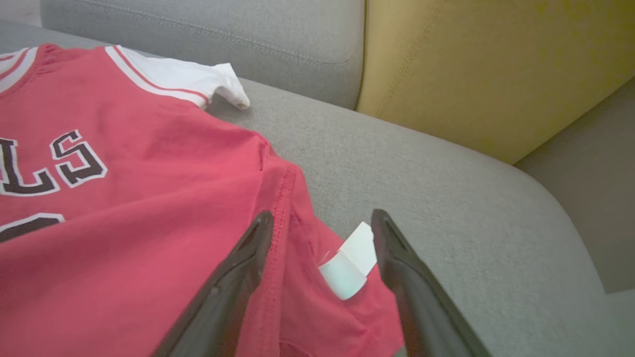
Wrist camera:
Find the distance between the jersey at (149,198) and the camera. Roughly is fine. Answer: Maybe 14cm.
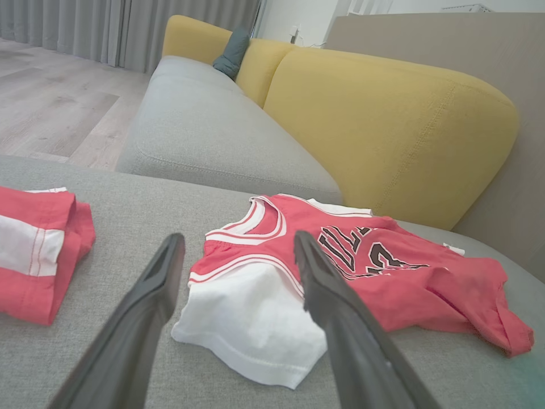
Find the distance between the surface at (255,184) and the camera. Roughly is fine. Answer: Maybe 63cm.
